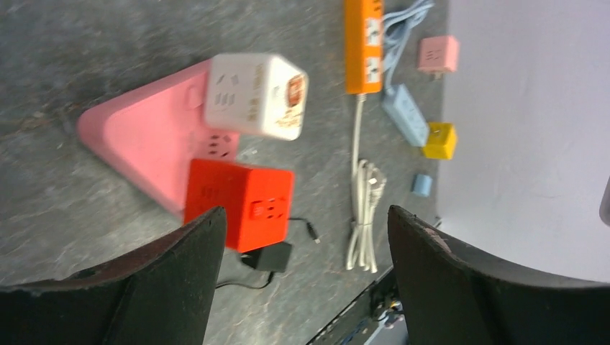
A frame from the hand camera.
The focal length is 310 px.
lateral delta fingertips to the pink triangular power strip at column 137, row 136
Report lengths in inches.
4.2 in left
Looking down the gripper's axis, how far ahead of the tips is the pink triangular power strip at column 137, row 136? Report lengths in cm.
6.2 cm
